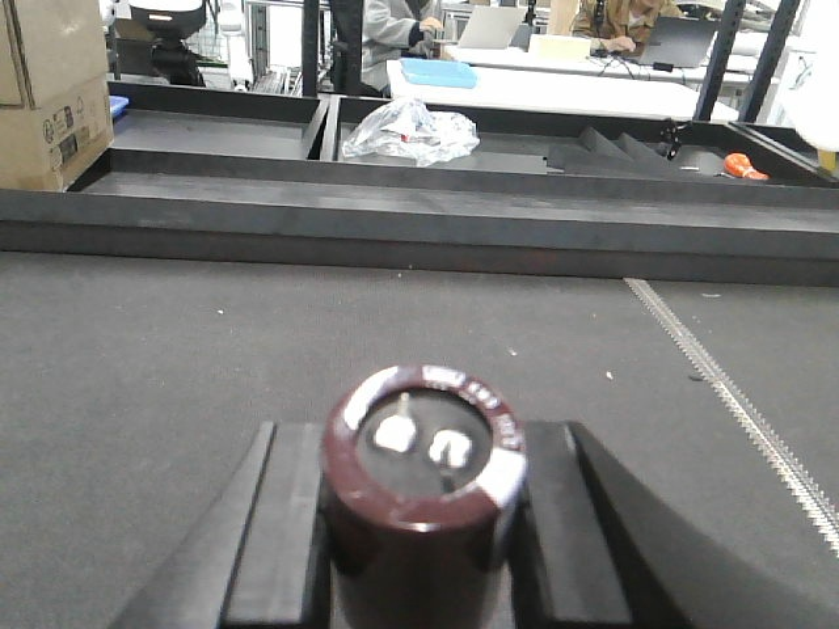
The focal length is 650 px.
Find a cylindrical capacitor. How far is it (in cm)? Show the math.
Position in the image: (424, 464)
Endpoints: (327, 497), (517, 497)
Apparent span = 517 - 327 = 190 px
True span ≈ 2.6 cm
Depth = focal length * true span / apparent span = 650 * 2.6 / 190 = 8.9 cm
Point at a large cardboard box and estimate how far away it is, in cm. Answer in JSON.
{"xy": [57, 130], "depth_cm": 77.7}
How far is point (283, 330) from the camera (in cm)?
67.2
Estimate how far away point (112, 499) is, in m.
0.463
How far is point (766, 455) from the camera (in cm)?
56.4
